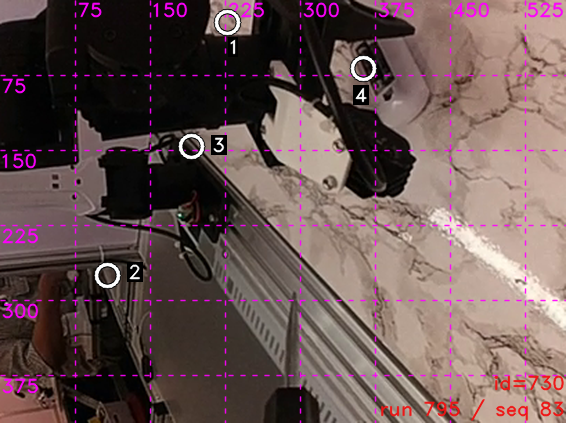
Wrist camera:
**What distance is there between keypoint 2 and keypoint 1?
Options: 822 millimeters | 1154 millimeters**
822 millimeters

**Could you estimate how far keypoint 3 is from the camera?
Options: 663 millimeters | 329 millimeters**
663 millimeters

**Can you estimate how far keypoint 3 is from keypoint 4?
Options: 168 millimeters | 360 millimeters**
360 millimeters

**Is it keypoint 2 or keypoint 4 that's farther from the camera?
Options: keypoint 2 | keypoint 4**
keypoint 2

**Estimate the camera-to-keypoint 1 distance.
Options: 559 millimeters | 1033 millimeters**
559 millimeters

